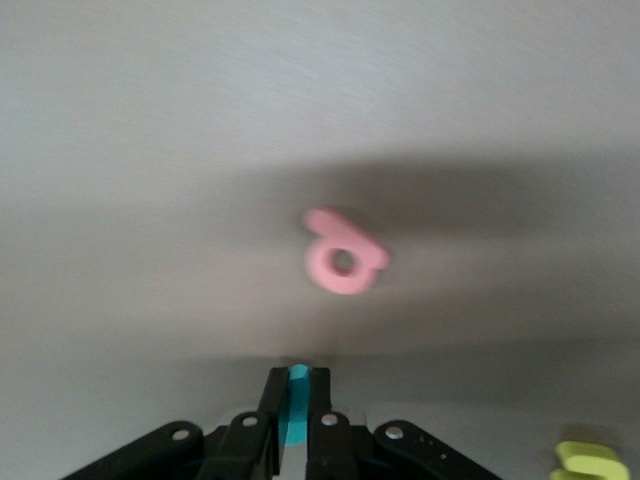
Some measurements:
For this image, determine the depth of point (224,335).
=> 170 mm
Which is the more faraway one, point (55,363) or point (372,152)?
=> point (55,363)
How far does the camera sit from point (349,172)?
=> 143 mm
Find the distance between point (543,420) and the camera.
=> 160 mm
What distance separates point (167,29) from the camera?
=> 138 mm
